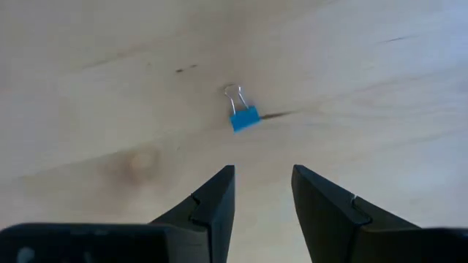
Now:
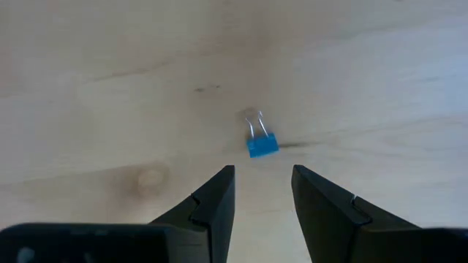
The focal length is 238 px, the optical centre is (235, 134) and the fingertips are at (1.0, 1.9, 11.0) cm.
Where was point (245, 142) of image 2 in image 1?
[228, 118]
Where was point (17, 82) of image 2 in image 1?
[4, 80]
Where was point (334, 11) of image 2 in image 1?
out of view
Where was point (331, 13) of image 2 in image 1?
out of view
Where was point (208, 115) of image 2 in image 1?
[190, 94]
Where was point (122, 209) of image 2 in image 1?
[118, 195]
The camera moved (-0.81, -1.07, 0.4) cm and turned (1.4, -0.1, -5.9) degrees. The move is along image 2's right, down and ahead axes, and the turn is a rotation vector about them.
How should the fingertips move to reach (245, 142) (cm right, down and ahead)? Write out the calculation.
In image 1: (228, 118)
Lens distortion: small
With the camera's turn undone = (228, 118) rotated by (-1.4, 0.1, 5.9) degrees = (230, 123)
Shift in y = 123 - 142 = -19 px
Pixels from centre = 123 - 134 = -11 px
Depth = (focal length × move down - pixels from centre × move ahead) / shift = (238 × (-1.07) - (-11) × 0.4) / (-19) = (-254.66 - (-4.4)) / (-19) = -250.26 / (-19) = 13.2 cm
Right of the camera = (x - centre x) × depth / focal length = (245 - 235) × 13.2 / 238 = 0.6 cm
Down from the camera = (y - centre y) × depth / focal length = (142 - 134) × 13.2 / 238 = 0.4 cm
Offset = (right, down, depth) - fingertips = (0.6, 0.4, 13.2) - (1.0, 1.9, 11.0) = (-0.4, -1.5, 2.2) cm
Between the fingers? no
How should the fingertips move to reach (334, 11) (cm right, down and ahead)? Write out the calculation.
In image 1: out of view, so can't triangulate
Depth ≈ 10.2 cm
Right of the camera = (x - centre x) × depth / focal length = (334 - 235) × 10.2 / 238 = 4.2 cm
Down from the camera = (y - centre y) × depth / focal length = (11 - 134) × 10.2 / 238 = -5.3 cm
Offset = (right, down, depth) - fingertips = (4.2, -5.3, 10.2) - (1.0, 1.9, 11.0) = (3.2, -7.2, -0.8) cm
Between the fingers? no
